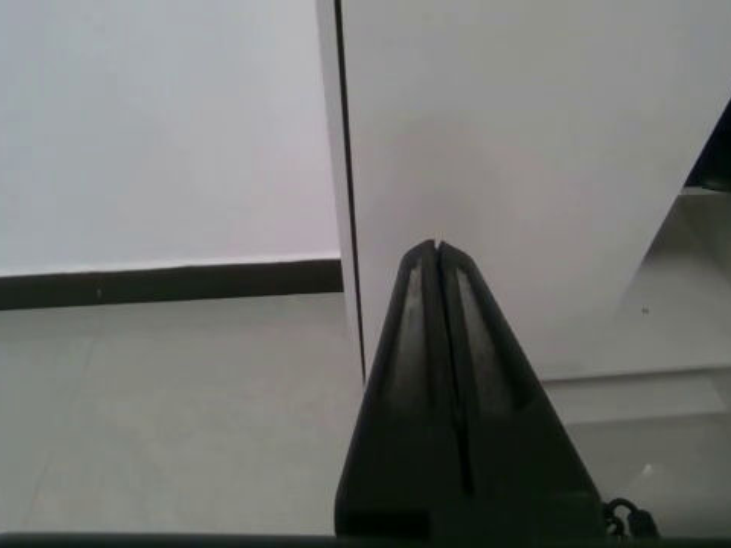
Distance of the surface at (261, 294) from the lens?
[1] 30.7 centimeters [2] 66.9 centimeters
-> [2]
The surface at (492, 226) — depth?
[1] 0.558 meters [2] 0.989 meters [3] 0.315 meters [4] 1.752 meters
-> [3]
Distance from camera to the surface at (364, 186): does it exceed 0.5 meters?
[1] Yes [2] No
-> [2]
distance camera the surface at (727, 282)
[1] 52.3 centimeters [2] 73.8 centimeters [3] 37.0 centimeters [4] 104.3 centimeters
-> [1]
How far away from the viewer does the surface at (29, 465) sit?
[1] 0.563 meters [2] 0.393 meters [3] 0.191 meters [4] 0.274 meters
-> [1]
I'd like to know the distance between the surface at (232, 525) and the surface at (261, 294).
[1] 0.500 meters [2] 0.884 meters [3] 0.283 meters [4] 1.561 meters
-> [3]
